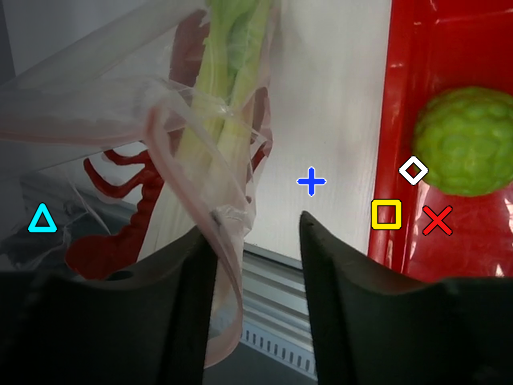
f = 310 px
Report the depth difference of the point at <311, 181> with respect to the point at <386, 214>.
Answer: 11.2 centimeters
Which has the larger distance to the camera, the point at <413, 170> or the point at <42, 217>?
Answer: the point at <42, 217>
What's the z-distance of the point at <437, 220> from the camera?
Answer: 27.3 centimeters
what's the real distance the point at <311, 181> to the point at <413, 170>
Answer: 10.6 centimeters
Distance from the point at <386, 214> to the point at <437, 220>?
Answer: 8.5 centimeters
